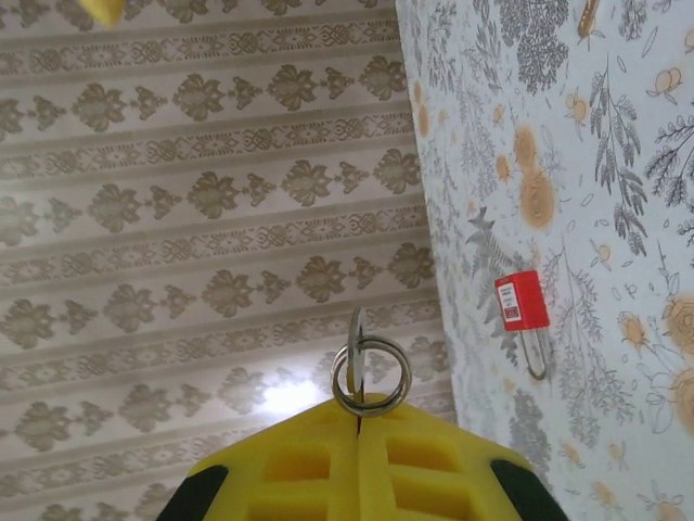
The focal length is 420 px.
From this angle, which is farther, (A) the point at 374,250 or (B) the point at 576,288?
(A) the point at 374,250

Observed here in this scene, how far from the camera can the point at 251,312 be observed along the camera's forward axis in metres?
0.61

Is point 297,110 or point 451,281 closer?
point 451,281

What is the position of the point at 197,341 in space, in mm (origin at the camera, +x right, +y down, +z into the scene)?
(-217, 114, 599)

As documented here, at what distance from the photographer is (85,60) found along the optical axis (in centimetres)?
58.5

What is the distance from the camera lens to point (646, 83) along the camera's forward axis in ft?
0.69

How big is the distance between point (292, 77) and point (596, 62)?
1.528 ft

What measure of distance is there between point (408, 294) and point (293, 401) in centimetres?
22.9

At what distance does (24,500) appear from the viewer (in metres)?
0.57

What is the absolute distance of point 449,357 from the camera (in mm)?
585

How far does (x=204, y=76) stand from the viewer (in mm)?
603

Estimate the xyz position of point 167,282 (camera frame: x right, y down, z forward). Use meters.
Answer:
(-0.259, 0.030, 0.595)

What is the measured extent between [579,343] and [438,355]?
35.2cm

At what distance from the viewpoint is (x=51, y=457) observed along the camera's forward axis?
1.886ft

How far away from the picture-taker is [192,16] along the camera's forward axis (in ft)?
1.98

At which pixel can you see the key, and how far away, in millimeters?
(357,353), 72 millimeters

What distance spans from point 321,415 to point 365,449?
0.01 m

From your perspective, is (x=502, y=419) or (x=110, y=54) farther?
(x=110, y=54)
